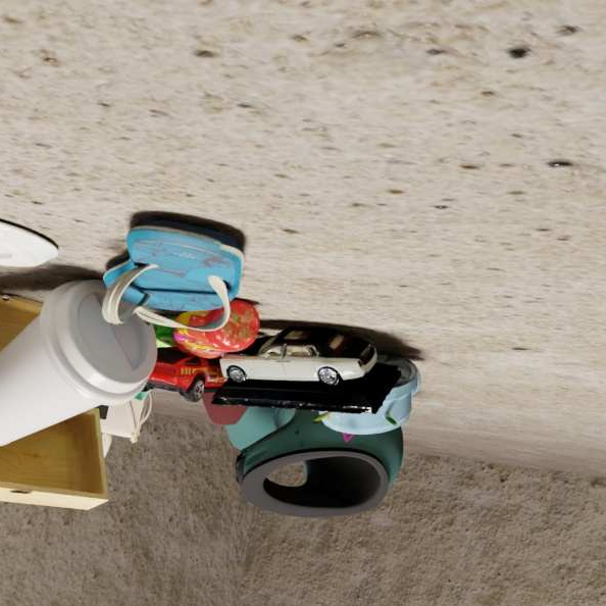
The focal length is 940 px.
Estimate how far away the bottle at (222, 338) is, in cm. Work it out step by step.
Edge pixels: (174, 342), (259, 319)
Actual size parallel to the image plane ≈ 9.0 cm
Size in pixels = √((259 - 174)² + (342 - 319)²) = 88 px
Depth = focal length · actual size / size in pixels = 940 · 9.0 / 88 = 96.1 cm
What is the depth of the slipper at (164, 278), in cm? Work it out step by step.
Edge pixels: (103, 276), (241, 276)
Actual size parallel to the image plane ≈ 11.4 cm
Size in pixels = 241 - 103 = 138 px
Depth = focal length · actual size / size in pixels = 940 · 11.4 / 138 = 77.7 cm
